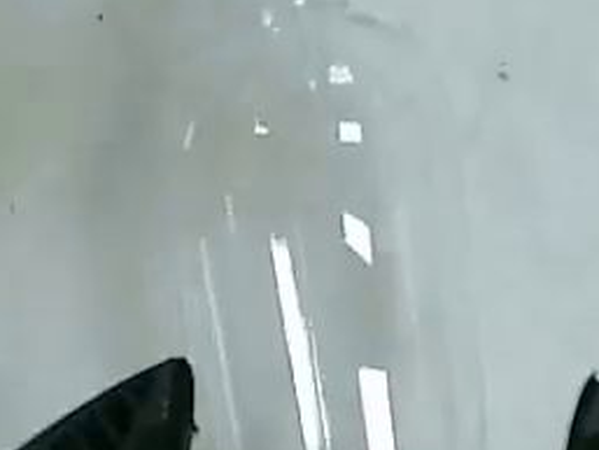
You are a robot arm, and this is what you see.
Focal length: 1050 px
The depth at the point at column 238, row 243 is 0.175 meters.
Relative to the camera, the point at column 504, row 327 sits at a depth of 0.183 meters.
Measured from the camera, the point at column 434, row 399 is 0.184 meters away.
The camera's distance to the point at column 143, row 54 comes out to 0.167 meters.
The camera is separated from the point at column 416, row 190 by 0.177 meters.
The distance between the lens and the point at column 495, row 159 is 0.178 meters.
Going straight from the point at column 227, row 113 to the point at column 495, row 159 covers 0.045 meters.
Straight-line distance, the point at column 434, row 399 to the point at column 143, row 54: 0.077 meters.
